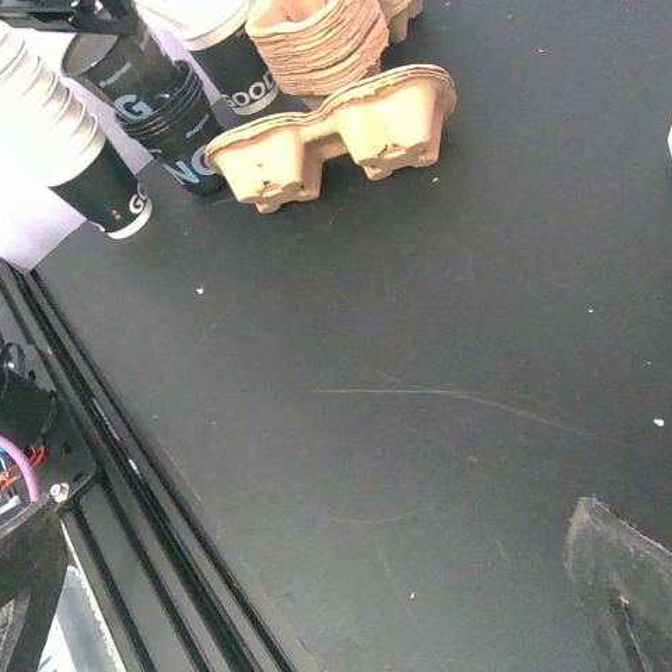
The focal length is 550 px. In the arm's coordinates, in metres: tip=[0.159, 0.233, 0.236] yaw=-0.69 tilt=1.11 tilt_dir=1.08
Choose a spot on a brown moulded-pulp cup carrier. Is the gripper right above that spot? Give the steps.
Brown moulded-pulp cup carrier: pixel (384, 119)
Where the gripper would land: (489, 654)
Error right in the picture ≈ -0.004 m
Error up in the picture ≈ 0.353 m
Picture right, in the arm's axes = (cos(yaw), sin(yaw)) = (cos(-0.69), sin(-0.69)) = (0.771, -0.637)
Picture up, in the arm's axes = (-sin(yaw), cos(yaw)) = (0.637, 0.771)
Move = error right × picture right + error up × picture up = -0.004 × (0.771, -0.637) + 0.353 × (0.637, 0.771) = (0.222, 0.275) m
Goal = tip + move = (0.159, 0.233) + (0.222, 0.275) = (0.381, 0.508) m
Length of the move = √(0.222² + 0.275²) = 0.353 m
Lined up (within 0.02 m)? 0.353 ≥ 0.02, so no
